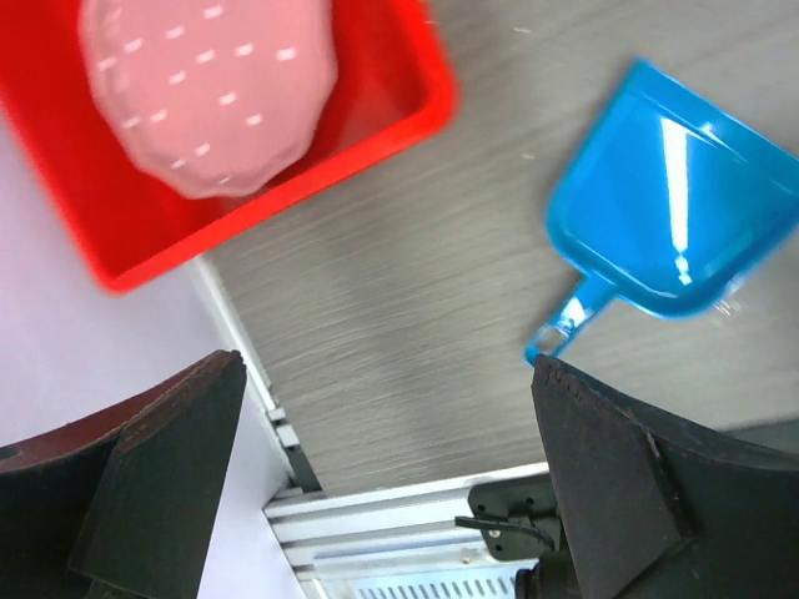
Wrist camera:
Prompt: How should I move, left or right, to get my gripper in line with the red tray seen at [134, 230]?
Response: Left

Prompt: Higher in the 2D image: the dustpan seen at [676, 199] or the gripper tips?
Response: The dustpan seen at [676, 199]

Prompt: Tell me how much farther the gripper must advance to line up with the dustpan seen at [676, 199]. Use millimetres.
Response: 150 mm

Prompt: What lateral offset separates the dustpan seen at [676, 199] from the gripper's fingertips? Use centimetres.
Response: 16.9 cm to the right

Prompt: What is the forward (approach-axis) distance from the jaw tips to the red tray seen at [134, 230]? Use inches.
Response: 8.1 in

